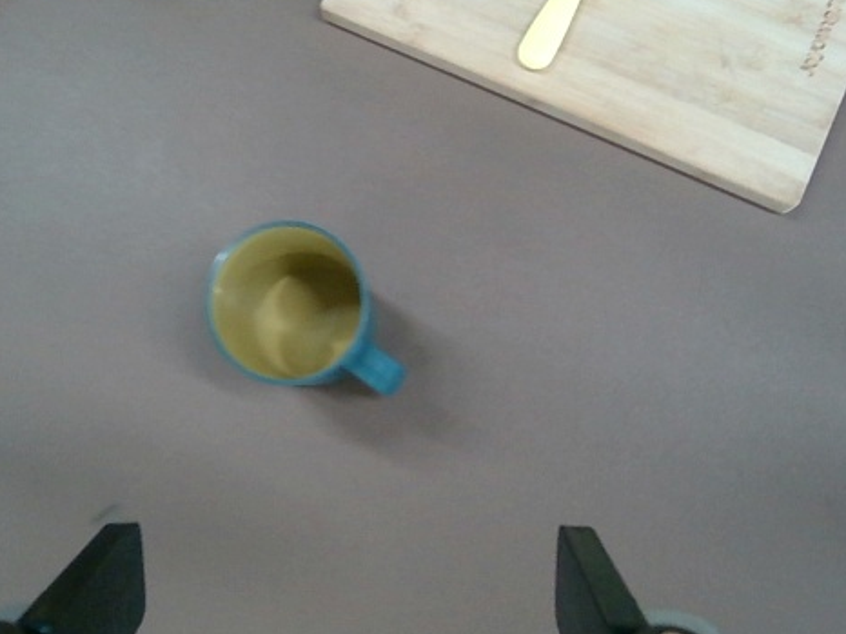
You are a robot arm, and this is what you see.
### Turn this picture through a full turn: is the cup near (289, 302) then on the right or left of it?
Left

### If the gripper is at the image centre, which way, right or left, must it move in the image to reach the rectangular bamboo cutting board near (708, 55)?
Right

